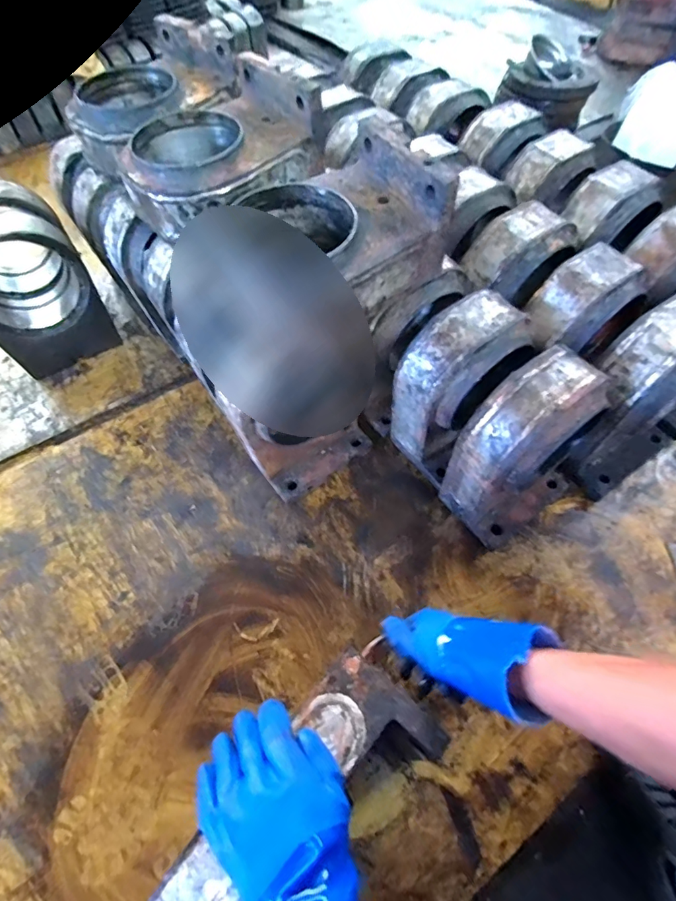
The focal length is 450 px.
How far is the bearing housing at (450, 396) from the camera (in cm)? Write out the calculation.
Opposite edges: (506, 300), (399, 451)
True size ≈ 31.0 cm
Size in pixels = √((506 − 399)² + (451 − 300)²) = 185 px
Depth = focal length × true size ÷ size in pixels = 450 × 31.0 ÷ 185 = 75.4 cm
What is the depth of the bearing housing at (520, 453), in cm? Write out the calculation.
Opposite edges: (590, 364), (462, 523)
True size ≈ 32.0 cm
Size in pixels = √((590 − 462)² + (523 − 364)²) = 204 px
Depth = focal length × true size ÷ size in pixels = 450 × 32.0 ÷ 204 = 70.6 cm
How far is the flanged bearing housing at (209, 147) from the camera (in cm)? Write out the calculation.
Opposite edges: (125, 187), (320, 94)
True size ≈ 35.4 cm
Size in pixels = √((320 − 125)² + (187 − 94)²) = 216 px
Depth = focal length × true size ÷ size in pixels = 450 × 35.4 ÷ 216 = 73.8 cm
